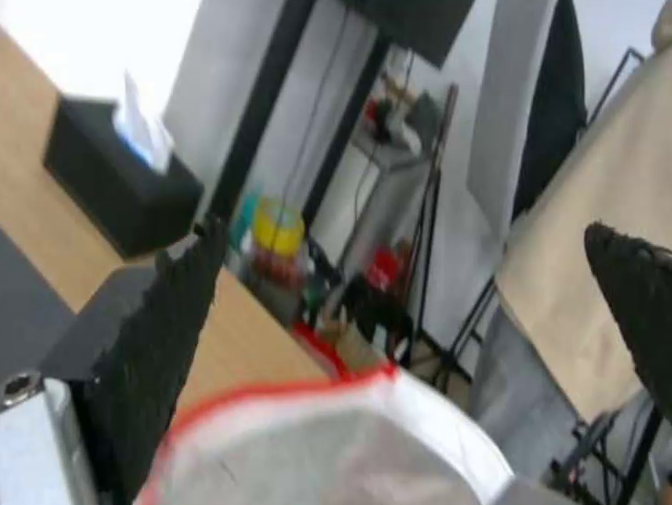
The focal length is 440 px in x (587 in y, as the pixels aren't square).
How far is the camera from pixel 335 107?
1297 mm

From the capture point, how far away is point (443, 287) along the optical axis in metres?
2.775

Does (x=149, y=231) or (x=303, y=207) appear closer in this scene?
(x=149, y=231)

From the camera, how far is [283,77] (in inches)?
34.51

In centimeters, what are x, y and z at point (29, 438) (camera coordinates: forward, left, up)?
(6.9, 4.5, -2.0)

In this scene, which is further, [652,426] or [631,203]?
[652,426]

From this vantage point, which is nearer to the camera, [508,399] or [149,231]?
[149,231]

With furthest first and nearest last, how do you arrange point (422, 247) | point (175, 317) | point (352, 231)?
point (422, 247) > point (352, 231) > point (175, 317)

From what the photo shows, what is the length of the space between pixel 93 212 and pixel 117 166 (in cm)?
7.9

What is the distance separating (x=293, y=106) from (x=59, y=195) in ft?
1.783

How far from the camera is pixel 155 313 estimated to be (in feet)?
0.313

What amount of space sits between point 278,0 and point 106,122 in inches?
14.86

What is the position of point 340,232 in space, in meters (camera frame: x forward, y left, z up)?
(1.843, -0.023, 0.065)

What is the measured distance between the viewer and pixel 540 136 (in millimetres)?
1428

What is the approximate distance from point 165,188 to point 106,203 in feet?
0.287

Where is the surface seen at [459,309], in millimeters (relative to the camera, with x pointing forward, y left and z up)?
(2744, -783, -269)

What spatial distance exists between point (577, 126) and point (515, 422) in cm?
95.0

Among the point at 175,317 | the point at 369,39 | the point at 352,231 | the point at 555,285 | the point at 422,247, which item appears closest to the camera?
the point at 175,317

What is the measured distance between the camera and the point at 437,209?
2712 millimetres

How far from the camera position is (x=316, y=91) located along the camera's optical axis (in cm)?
115.9

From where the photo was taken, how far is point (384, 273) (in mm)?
2692

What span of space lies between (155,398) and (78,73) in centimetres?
95.4

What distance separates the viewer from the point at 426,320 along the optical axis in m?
2.858
